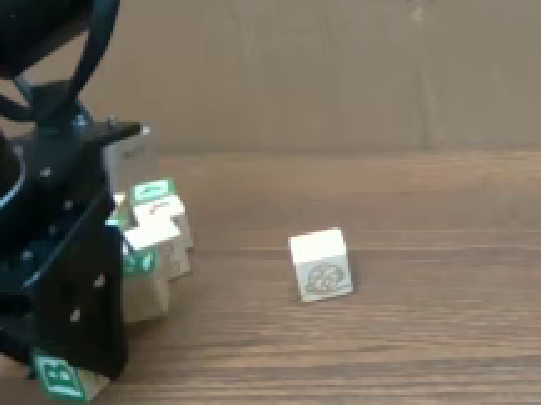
Estimate the camera's range to pixel <254, 296>. Use mm.
495
Is pixel <519, 148> or pixel <469, 236> the nearer one?
pixel <469, 236>
Which object, pixel <454, 241> or pixel <211, 378>, has more distance to the camera?
pixel <454, 241>
At what distance from the camera does pixel <58, 401> appear, in mm?
441
From this vantage point, how far off is pixel <71, 168>, in mm?
401
Estimate the distance that separates pixel <71, 168> and pixel <211, 378>. Use mm.
127
